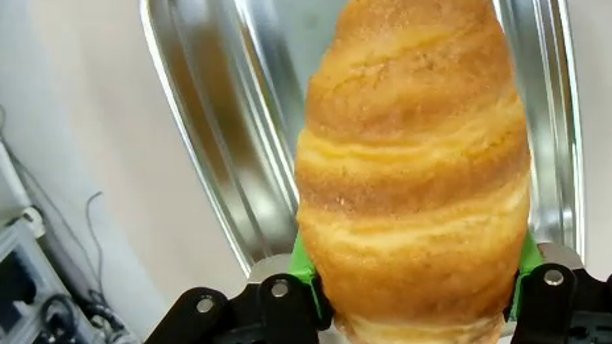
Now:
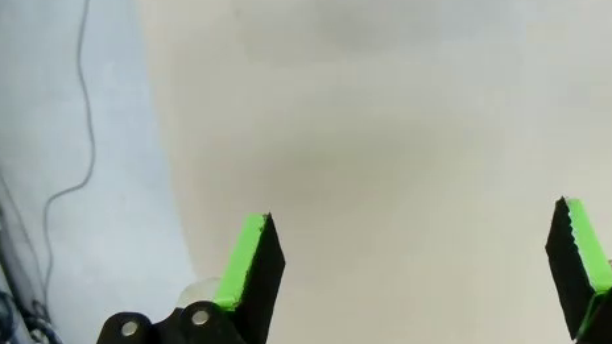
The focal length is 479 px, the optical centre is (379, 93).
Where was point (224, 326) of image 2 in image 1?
on the gripper
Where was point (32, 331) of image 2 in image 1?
[92, 318]
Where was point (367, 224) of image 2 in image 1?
out of view
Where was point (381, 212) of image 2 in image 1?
out of view
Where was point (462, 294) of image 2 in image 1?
out of view
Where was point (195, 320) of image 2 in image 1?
on the gripper
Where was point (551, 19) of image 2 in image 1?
out of view
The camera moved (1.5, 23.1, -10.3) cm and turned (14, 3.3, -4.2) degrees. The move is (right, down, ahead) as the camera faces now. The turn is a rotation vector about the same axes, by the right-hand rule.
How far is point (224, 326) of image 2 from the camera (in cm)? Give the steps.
Same point in image 1: it moves with the camera, so can't triangulate
Estimated depth ≈ 9.3 cm
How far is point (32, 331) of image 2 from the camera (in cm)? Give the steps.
Same point in image 1: (92, 318)
Lens distortion: too large to triangulate
Estimated depth ≈ 126.8 cm
